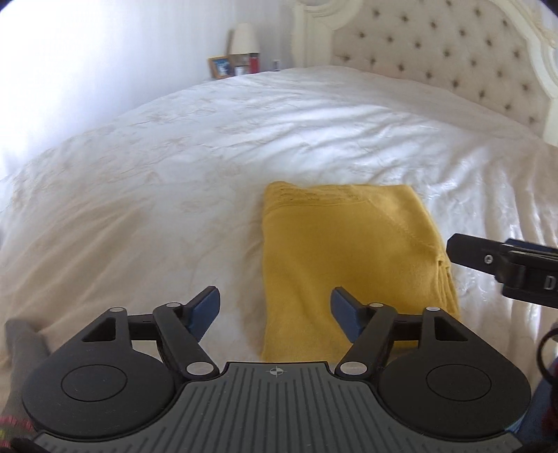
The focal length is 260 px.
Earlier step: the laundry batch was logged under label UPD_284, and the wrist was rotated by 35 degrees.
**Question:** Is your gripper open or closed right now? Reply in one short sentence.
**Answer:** My gripper is open.

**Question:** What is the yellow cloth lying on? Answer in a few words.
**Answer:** On the white bedspread

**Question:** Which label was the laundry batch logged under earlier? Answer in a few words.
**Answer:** Label UPD_284

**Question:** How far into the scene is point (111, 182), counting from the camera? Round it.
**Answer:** ~0.39 m

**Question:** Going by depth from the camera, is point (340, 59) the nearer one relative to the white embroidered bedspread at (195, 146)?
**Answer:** No

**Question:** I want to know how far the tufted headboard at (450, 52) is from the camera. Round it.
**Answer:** ~0.83 m

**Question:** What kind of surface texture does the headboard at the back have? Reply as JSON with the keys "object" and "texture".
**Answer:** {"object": "headboard", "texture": "button-tufted"}

